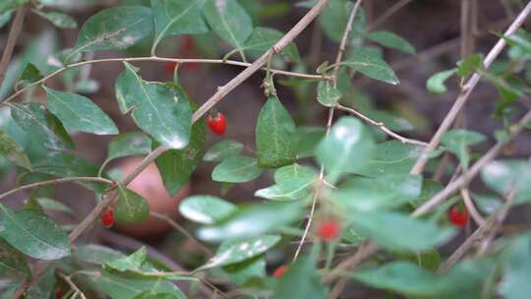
Prompt: Measured from the camera, is the twig located at <383, 127> farther than point <214, 208>?
Response: yep

Prompt: Which one is deeper in the image, point <137, 141> or point <346, 202>? Reply in plain English.
Response: When point <346, 202> and point <137, 141> are compared by camera distance, the farther is point <137, 141>.

Prompt: Work out how far the green leaf located at <253, 220> is from the camera's viewpoint. Reply in plain English.
Response: The z-distance from the camera to the green leaf located at <253, 220> is 48.9 centimeters.

Prompt: Tell me how far into the scene point <525, 167> sits, measured from the camera. Reply in plain English.
Response: The image puts point <525, 167> at a depth of 52.9 centimeters.

